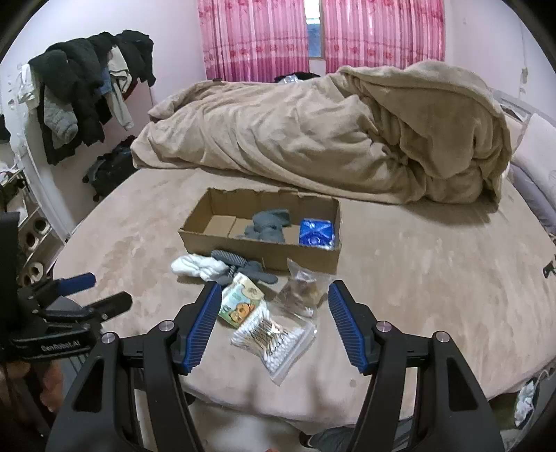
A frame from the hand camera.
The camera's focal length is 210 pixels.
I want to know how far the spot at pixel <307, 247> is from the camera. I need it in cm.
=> Approx. 28.0 cm
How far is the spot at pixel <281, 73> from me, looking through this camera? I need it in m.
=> Approx. 2.136 m
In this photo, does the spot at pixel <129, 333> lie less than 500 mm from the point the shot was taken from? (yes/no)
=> Yes
